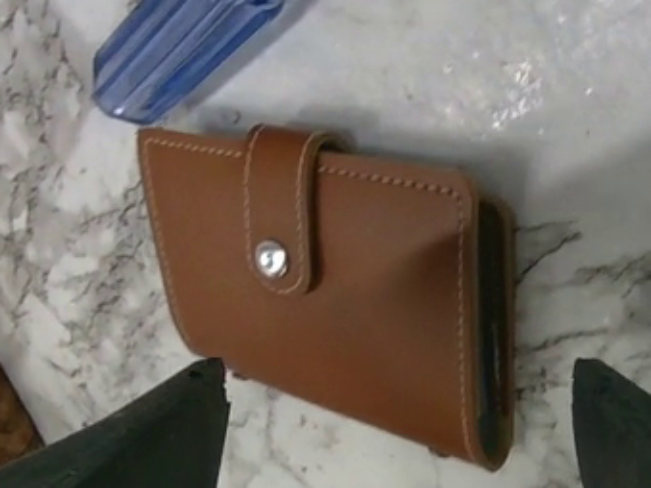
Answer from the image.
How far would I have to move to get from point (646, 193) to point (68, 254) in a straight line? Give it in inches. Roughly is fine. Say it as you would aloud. Nine inches
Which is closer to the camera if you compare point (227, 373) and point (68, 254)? Point (227, 373)
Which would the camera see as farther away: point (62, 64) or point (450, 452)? Point (62, 64)
